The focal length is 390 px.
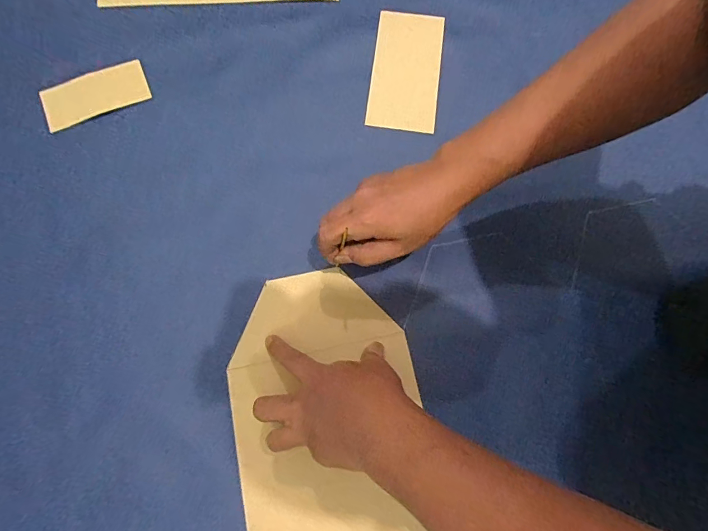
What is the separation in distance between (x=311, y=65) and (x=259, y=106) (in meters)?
0.08

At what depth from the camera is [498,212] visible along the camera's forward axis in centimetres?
43.6

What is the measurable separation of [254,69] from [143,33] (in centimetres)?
15.2

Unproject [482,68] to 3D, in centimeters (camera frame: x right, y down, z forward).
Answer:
(16.0, -24.6, 49.3)

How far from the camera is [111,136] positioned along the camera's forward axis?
459 mm

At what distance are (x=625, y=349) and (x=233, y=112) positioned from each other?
0.51 m

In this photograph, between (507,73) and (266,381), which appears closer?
(266,381)

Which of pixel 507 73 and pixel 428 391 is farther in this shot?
pixel 507 73

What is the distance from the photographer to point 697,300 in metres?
0.41

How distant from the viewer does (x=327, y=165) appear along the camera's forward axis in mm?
456

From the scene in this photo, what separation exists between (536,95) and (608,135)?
0.07m

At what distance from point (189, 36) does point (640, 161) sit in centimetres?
56.2

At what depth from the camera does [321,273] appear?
0.42 metres

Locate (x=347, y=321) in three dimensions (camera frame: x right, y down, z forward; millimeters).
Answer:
(-7, 58, 406)

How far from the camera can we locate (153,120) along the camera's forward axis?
0.47 metres

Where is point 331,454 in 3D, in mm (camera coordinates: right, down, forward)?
(-16, 139, 291)

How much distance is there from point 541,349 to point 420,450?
235 mm

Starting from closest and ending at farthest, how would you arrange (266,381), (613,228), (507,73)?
(266,381) < (613,228) < (507,73)

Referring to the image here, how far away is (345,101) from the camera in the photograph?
1.536 ft

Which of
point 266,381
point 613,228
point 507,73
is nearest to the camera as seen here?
point 266,381

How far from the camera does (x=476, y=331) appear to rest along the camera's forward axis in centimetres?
40.7

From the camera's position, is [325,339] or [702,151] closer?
[325,339]

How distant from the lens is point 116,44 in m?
0.49
